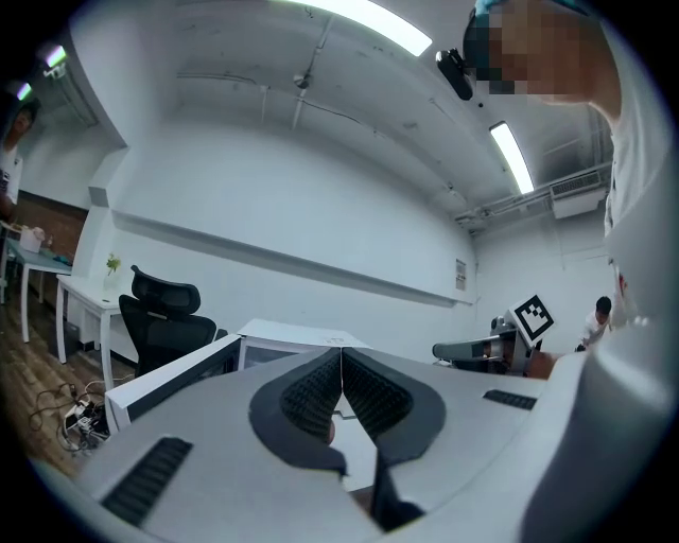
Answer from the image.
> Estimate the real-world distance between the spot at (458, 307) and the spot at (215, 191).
about 391.0cm
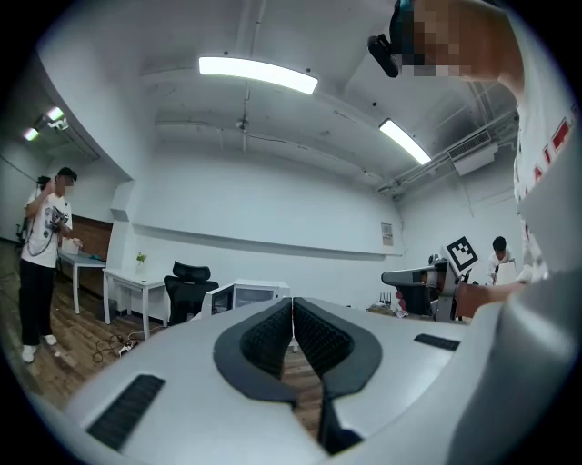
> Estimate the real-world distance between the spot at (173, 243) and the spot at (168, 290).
about 104.3cm
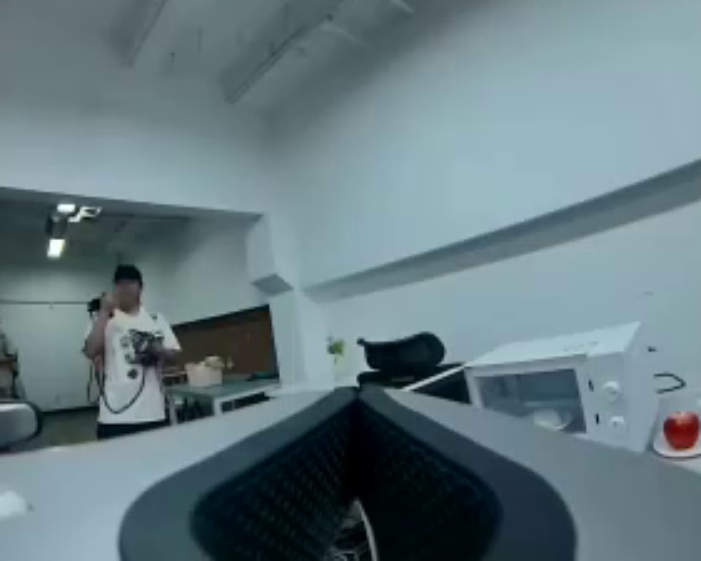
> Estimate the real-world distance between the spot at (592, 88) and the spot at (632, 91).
about 18.6cm
